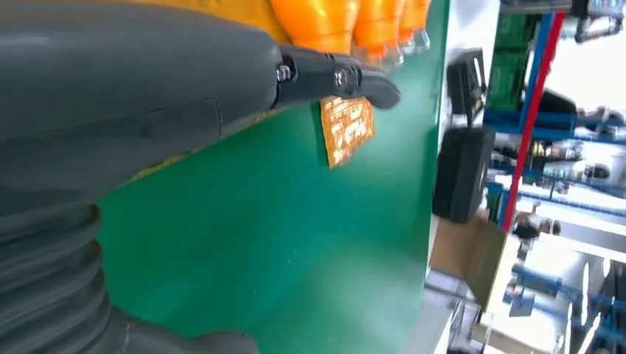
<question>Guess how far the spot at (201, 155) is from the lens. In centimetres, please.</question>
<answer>The camera is 27.6 centimetres from the spot at (201, 155).</answer>
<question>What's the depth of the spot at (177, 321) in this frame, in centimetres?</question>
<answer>The camera is 28.4 centimetres from the spot at (177, 321).</answer>
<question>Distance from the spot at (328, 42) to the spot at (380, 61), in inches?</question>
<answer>4.6 inches</answer>
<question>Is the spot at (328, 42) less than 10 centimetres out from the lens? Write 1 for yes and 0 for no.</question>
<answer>0</answer>
